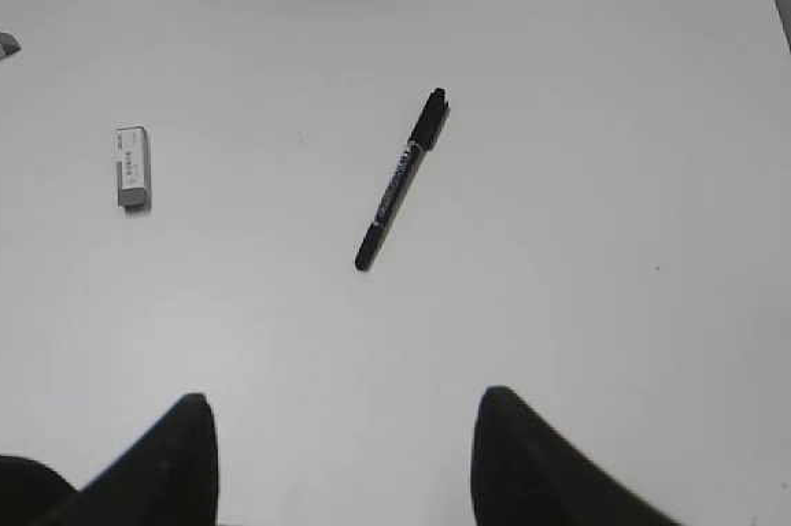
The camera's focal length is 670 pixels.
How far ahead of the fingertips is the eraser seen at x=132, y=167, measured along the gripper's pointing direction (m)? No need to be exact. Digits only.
0.29
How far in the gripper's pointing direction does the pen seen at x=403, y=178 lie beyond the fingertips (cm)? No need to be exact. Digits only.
28
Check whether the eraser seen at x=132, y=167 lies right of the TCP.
no
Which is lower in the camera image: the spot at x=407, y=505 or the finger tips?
the spot at x=407, y=505
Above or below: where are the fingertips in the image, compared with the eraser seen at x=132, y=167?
below
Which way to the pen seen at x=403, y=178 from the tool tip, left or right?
right
